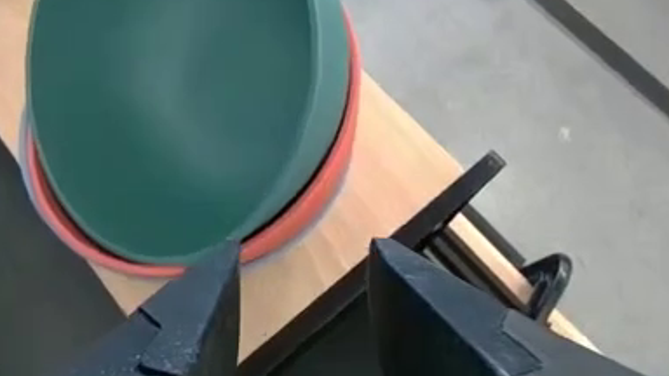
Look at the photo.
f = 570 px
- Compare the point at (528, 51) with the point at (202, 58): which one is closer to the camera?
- The point at (202, 58).
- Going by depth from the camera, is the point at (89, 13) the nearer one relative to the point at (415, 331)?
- No.
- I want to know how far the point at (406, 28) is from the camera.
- ~1578 mm.
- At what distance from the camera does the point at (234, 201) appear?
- ~243 mm.
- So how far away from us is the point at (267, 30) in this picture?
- ~242 mm.
